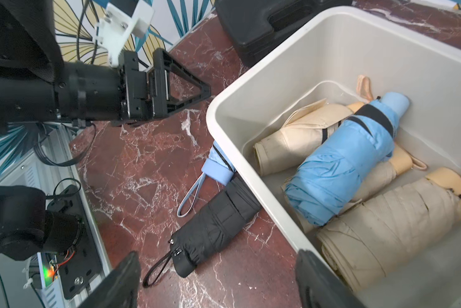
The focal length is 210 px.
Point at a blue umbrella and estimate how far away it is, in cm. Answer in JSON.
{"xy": [343, 164], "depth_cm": 22.5}
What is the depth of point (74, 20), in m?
0.477
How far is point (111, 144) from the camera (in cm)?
49.2
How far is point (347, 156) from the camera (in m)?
0.228
